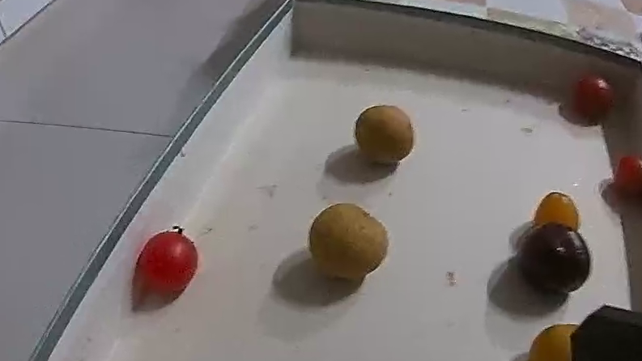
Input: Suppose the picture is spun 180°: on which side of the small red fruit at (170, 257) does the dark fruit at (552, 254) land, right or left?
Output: left
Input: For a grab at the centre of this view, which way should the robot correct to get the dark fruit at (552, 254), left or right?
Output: right
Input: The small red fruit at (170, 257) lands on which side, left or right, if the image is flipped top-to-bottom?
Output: left
